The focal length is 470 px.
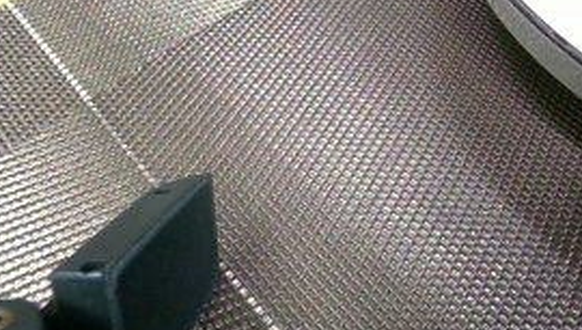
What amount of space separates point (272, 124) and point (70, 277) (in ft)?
0.229

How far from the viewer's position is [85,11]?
150mm

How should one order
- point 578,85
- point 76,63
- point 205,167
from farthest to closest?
point 76,63, point 205,167, point 578,85

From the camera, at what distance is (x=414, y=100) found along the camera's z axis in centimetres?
12.2

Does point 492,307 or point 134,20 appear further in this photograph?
point 134,20

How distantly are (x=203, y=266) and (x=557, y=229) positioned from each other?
7.8cm

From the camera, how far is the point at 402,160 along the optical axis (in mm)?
114

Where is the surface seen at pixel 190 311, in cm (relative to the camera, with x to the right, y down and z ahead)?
(-1.7, 2.5, 8.2)

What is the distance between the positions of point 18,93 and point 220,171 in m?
0.062

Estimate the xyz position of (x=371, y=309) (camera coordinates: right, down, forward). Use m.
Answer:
(0.017, 0.031, 0.098)

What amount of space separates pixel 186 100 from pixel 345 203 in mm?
52

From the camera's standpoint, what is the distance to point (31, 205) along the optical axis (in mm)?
120

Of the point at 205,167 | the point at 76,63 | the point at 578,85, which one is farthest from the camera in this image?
the point at 76,63

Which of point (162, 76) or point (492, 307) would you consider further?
point (162, 76)

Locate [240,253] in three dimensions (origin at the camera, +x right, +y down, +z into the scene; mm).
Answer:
(-11, 20, 108)

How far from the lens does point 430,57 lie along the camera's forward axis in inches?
5.04

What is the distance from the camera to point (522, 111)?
0.381 ft

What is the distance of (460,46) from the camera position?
0.421ft

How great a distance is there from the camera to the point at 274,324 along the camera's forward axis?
0.099 meters

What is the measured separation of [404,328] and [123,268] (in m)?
0.059

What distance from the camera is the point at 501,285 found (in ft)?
0.315

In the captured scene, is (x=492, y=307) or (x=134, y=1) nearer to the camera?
(x=492, y=307)
